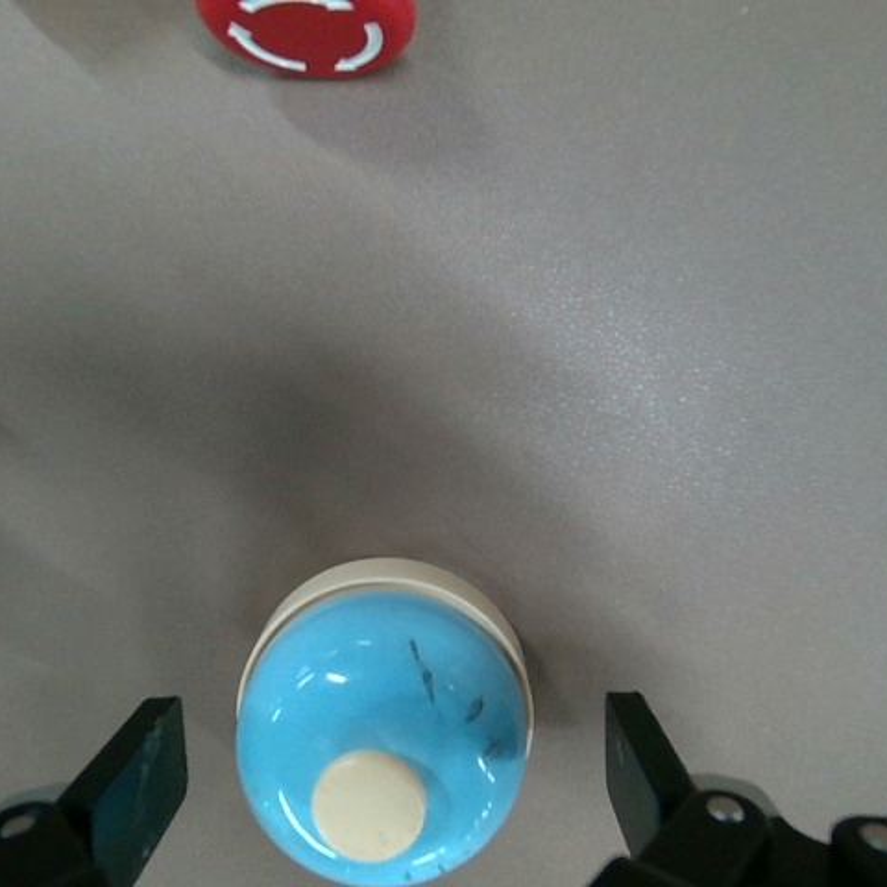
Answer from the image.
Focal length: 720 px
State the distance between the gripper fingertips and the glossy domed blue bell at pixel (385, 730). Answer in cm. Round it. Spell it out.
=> Four centimetres
